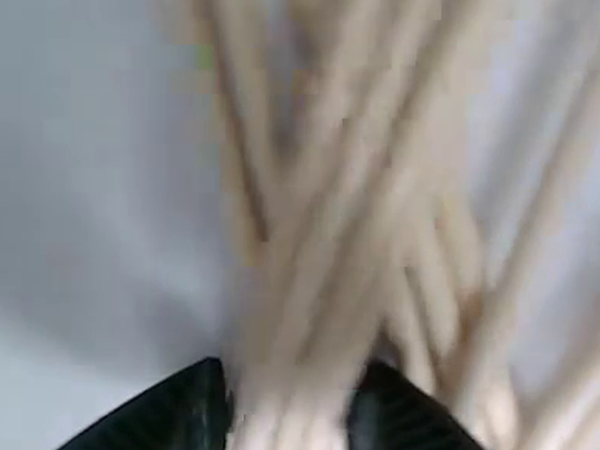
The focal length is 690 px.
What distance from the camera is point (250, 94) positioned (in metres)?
0.115

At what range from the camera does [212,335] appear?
13.1 centimetres

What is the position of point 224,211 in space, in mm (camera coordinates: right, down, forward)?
(-13, -2, 123)

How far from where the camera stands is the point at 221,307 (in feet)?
0.426

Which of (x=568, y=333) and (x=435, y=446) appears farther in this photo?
(x=568, y=333)

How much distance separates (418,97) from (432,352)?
0.049 m

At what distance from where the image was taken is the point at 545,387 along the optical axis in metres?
0.140

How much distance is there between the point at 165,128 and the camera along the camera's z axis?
117mm

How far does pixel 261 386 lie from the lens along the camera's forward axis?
12.7cm

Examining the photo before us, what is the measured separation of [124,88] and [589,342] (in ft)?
0.323

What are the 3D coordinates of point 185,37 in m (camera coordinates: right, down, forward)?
(-0.018, -0.030, 0.112)

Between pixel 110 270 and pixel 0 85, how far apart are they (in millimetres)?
36

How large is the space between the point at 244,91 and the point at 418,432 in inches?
2.38

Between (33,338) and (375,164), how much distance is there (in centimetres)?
7.1

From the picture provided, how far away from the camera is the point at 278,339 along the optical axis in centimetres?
12.6

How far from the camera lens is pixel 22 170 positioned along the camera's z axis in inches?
4.60

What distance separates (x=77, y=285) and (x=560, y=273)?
89 mm

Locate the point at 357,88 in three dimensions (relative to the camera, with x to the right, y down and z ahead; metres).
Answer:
(0.009, -0.022, 0.115)

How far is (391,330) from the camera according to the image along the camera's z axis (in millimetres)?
130
